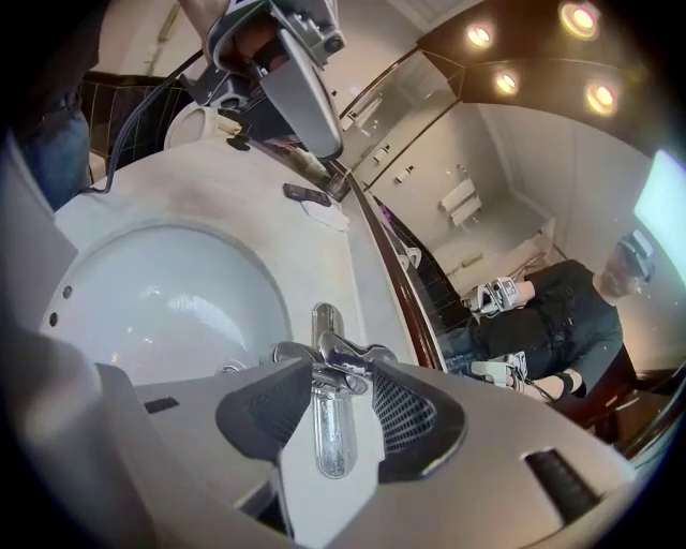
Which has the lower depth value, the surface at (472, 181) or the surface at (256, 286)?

The surface at (472, 181) and the surface at (256, 286) differ in depth, and the closer of them is the surface at (256, 286).

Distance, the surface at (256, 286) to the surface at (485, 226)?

The segment joining the surface at (256, 286) and the surface at (485, 226) has a length of 2.063 metres.

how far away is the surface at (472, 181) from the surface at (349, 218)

The actual distance between the surface at (349, 218) and the surface at (472, 181) is close to 1.491 metres.

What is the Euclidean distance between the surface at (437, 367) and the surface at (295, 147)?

The surface at (437, 367) and the surface at (295, 147) sit about 1.216 metres from each other.

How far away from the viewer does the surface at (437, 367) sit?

The estimated depth of the surface at (437, 367) from the camera is 0.192 metres.

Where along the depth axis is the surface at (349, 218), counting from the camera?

Looking through the camera, the surface at (349, 218) is about 0.610 metres away.

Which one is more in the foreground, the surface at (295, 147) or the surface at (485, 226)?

Checking the surface at (295, 147) against the surface at (485, 226), the one with less depth is the surface at (295, 147).

